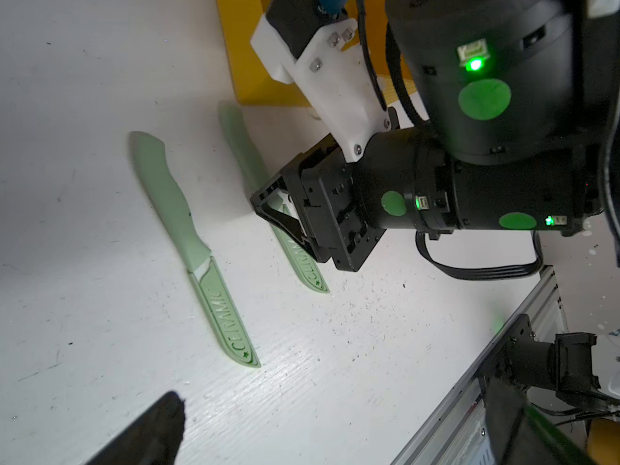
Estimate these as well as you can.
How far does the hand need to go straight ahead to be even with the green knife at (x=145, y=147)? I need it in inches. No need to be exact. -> approximately 6 in
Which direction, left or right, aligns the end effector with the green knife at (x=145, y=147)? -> left
